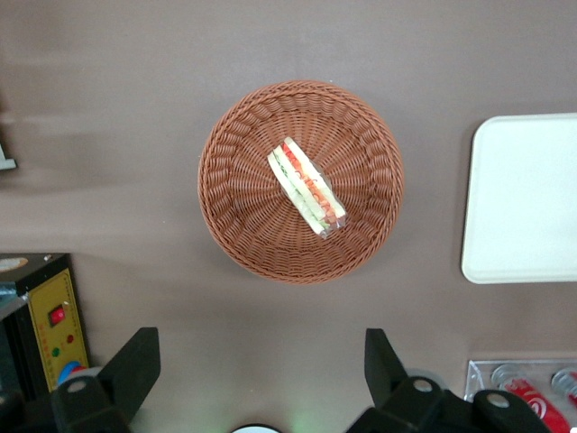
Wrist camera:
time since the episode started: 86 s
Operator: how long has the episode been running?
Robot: 86 s
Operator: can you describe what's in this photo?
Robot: a top-down view of a grey surface with a wrapped sandwich in a brown wicker basket, a whitish tray to the right, red cans in a clear holder at the lower right, a black and yellow machine at the lower left and black gripper fingers along the bottom.
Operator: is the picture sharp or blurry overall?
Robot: it's fairly sharp, with the main objects easy to make out.
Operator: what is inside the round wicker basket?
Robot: a sandwich in clear wrapping is in the basket.
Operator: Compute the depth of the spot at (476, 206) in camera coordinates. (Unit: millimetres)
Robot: 553 mm.
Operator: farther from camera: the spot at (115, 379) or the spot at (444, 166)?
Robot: The spot at (444, 166).
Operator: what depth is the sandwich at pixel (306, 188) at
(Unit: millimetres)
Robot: 459 mm.
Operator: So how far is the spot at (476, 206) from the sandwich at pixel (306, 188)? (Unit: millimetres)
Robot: 290 mm.
